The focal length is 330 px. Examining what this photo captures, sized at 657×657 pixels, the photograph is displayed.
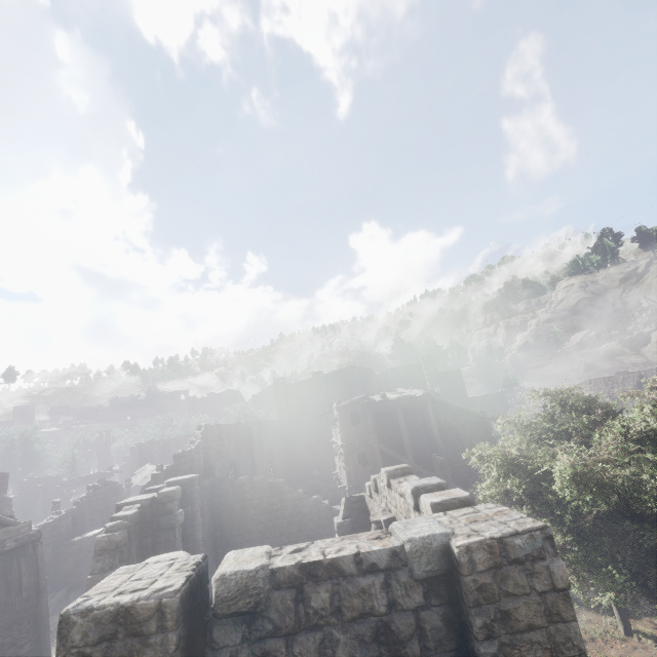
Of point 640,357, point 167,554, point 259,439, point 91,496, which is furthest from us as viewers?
point 640,357

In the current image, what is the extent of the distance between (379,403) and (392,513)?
15605 millimetres

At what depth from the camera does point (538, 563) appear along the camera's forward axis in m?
4.11

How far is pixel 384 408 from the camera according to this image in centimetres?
2409

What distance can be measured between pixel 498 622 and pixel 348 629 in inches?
70.6

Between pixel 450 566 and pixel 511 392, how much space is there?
6167cm

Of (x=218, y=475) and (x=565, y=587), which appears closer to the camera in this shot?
(x=565, y=587)

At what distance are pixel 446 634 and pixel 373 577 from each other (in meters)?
1.09

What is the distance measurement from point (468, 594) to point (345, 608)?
1517 millimetres

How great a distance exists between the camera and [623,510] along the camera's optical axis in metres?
9.68

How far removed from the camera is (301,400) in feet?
132

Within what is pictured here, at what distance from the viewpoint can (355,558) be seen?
4.29 m

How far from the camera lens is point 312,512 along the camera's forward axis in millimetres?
21562

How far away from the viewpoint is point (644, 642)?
11.0 meters

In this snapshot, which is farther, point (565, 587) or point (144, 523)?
point (144, 523)

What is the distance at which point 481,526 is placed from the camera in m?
4.55

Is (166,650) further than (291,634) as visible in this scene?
No

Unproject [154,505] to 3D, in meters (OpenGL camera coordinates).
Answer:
(-6.96, -7.08, -13.14)

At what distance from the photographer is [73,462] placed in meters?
47.1

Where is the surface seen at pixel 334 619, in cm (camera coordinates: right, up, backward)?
(7, -361, -408)

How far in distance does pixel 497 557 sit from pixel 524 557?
1.12ft

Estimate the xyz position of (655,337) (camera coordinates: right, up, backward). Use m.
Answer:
(62.70, -1.67, -63.00)

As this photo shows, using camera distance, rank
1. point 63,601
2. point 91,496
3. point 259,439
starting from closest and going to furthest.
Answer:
point 63,601
point 91,496
point 259,439
